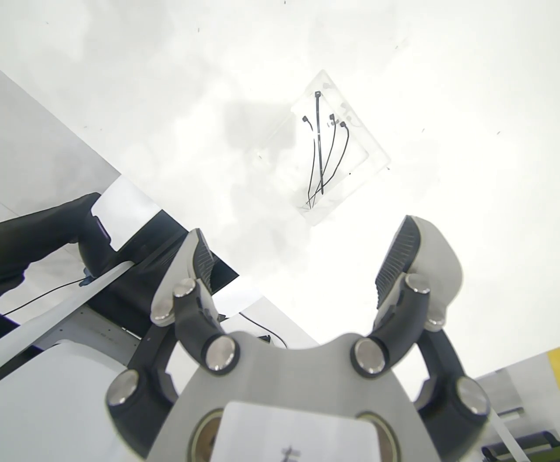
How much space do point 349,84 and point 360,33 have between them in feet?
0.12

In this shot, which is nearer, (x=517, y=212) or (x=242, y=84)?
(x=242, y=84)

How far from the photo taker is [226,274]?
2.111ft

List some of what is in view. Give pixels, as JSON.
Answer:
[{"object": "clear tray", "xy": [369, 160]}, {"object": "zip ties", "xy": [320, 144]}]

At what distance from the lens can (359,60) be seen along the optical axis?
17.4cm

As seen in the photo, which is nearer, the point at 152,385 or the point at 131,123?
the point at 152,385

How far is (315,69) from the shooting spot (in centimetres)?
17.6

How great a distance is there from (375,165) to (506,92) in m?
0.13

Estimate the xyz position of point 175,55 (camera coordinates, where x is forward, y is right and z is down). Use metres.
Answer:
(0.171, -0.107, -0.141)

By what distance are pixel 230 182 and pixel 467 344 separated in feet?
1.47

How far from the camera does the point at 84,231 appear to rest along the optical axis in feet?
1.97

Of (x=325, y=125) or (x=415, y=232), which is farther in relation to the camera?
(x=325, y=125)

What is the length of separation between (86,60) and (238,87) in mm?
134

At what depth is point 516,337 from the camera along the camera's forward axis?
318 mm

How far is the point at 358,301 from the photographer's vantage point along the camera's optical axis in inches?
11.29

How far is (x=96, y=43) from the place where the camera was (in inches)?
6.56

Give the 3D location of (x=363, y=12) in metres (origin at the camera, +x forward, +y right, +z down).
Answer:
(0.161, 0.055, -0.168)

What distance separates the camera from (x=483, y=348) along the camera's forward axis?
32.8 cm
